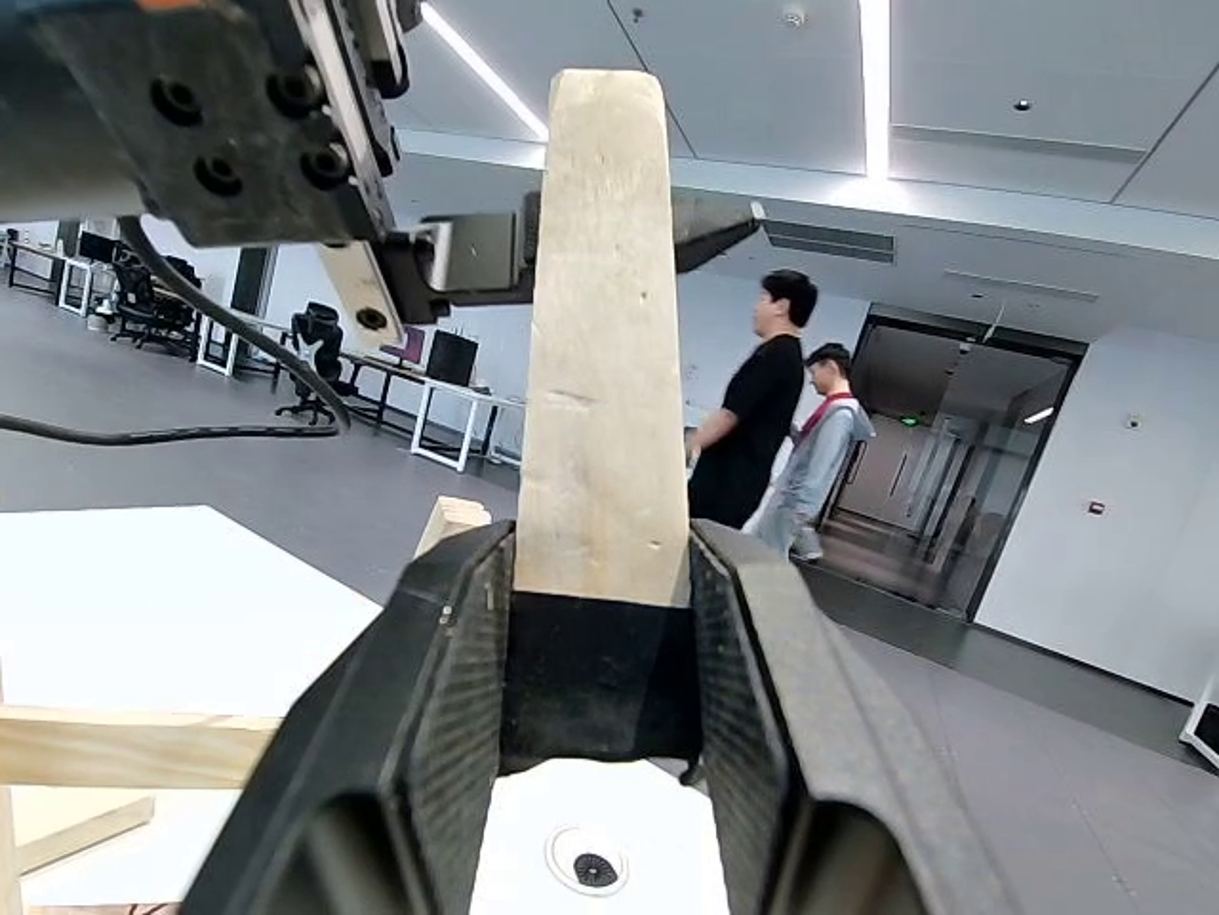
Input: More than 1 centimeter wide: is that true of the pale wooden leg at (602, 519)? Return a boolean.
Output: True
Input: What's the depth of the pale wooden leg at (602, 519) in this frame? (Unit: centimetres) No need to be exact. Answer in a sentence.
Output: The distance between the lens and the pale wooden leg at (602, 519) is 9 centimeters.
